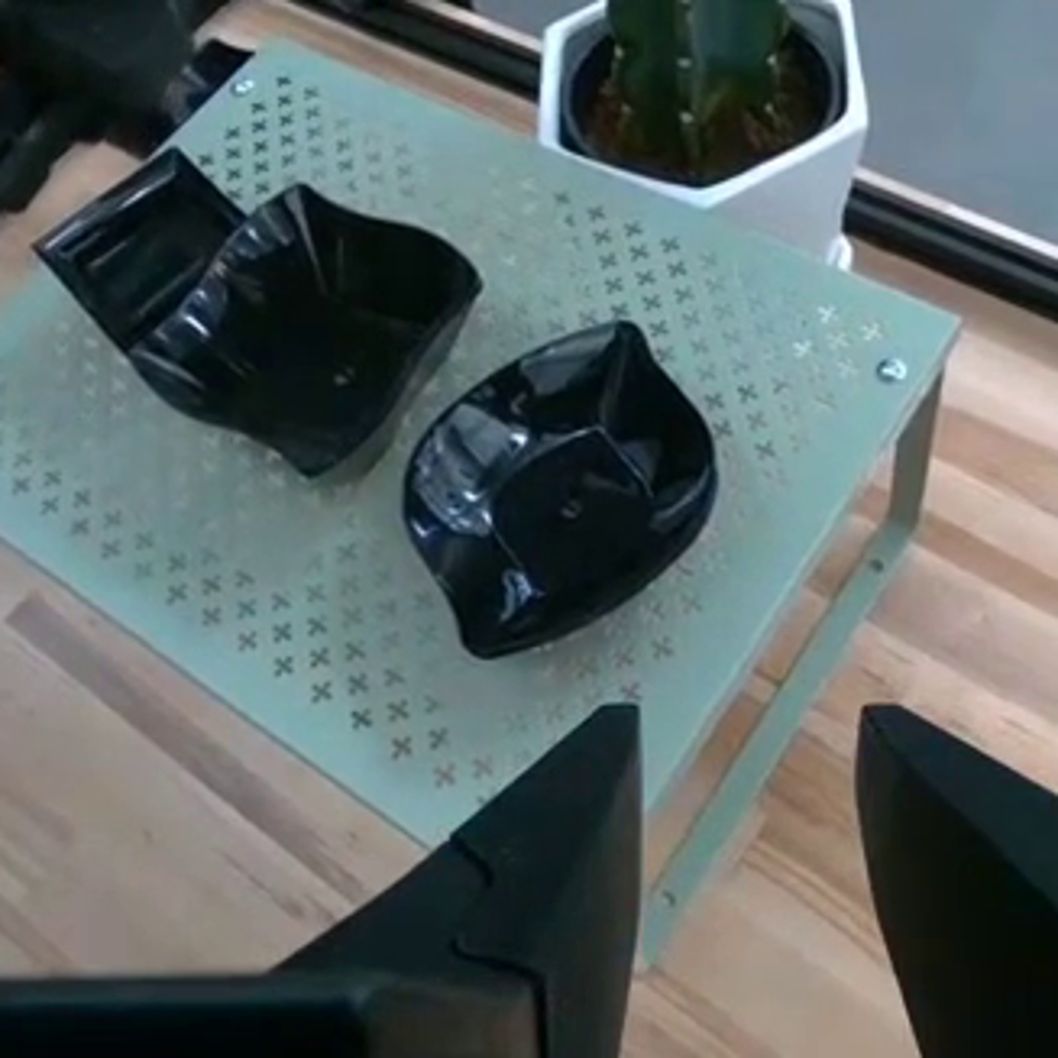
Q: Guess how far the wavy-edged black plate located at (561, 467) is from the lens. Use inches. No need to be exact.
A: It's about 12 in away.
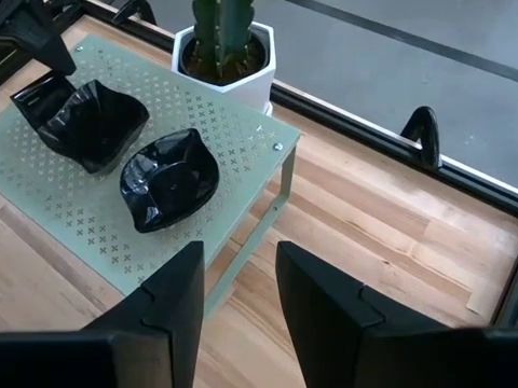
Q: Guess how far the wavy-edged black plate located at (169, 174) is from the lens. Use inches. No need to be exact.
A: It's about 13 in away.
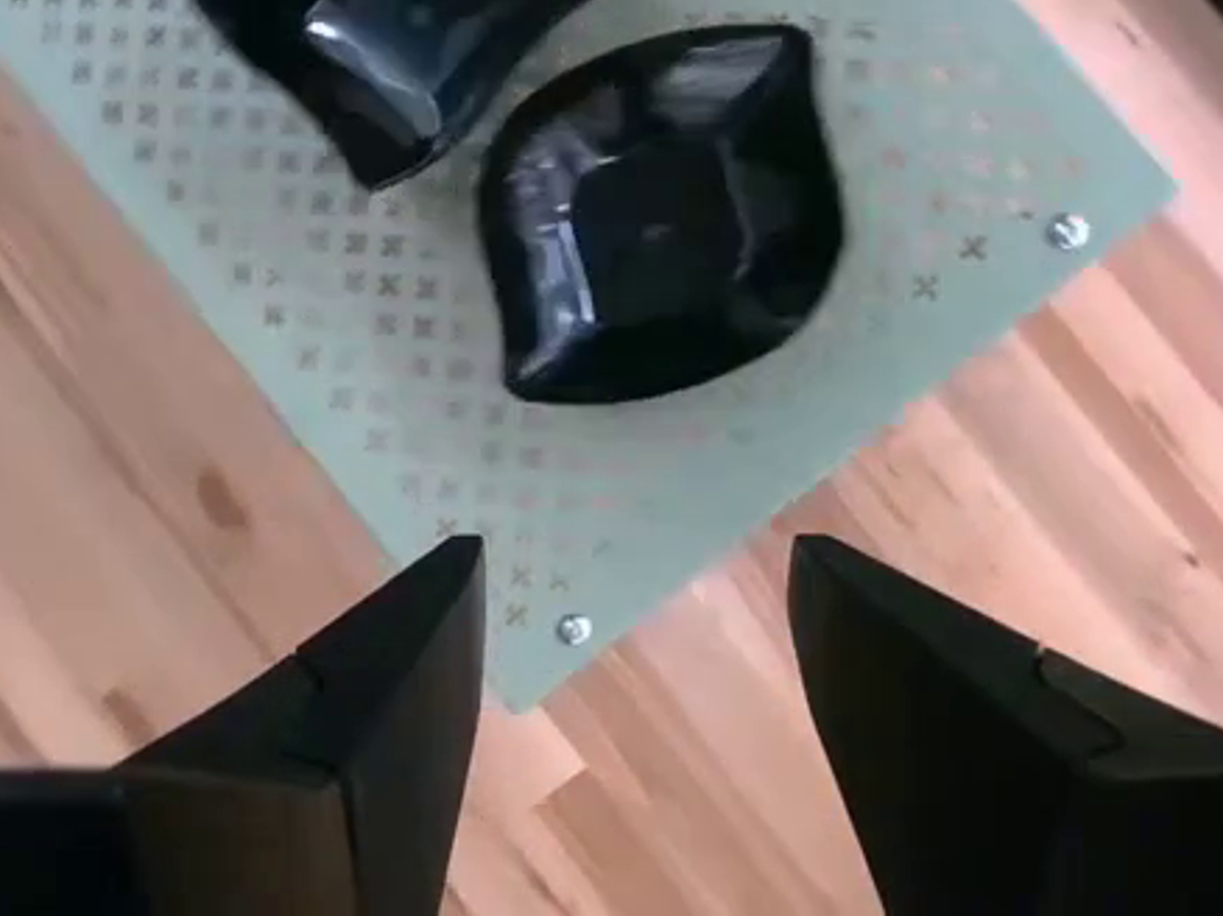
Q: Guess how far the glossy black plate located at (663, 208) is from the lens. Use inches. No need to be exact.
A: It's about 9 in away.
